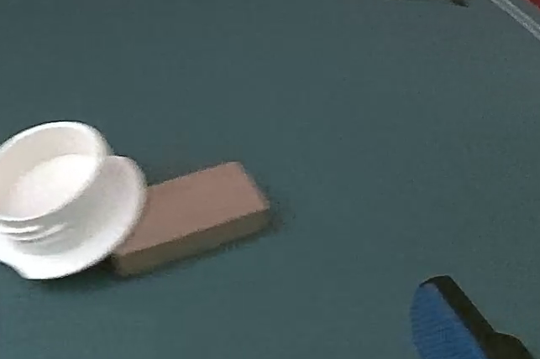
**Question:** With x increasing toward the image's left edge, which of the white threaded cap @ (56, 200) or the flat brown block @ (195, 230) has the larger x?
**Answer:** the white threaded cap

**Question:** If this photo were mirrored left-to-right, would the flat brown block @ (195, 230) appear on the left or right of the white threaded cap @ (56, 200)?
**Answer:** left

